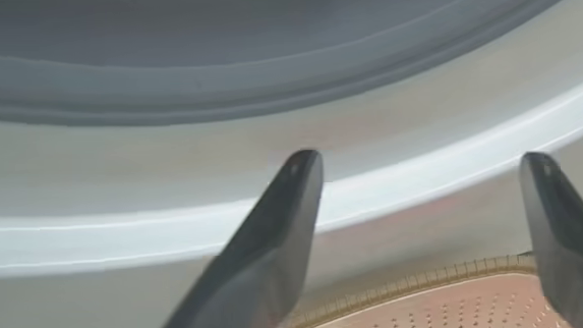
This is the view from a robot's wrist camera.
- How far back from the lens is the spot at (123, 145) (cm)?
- 17.5 centimetres
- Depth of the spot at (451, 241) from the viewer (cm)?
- 26.9 centimetres
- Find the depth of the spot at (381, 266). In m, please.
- 0.280 metres
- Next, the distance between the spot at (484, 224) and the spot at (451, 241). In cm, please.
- 2.1 centimetres
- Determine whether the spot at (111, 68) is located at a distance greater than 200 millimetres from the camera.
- No
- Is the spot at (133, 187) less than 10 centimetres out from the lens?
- No
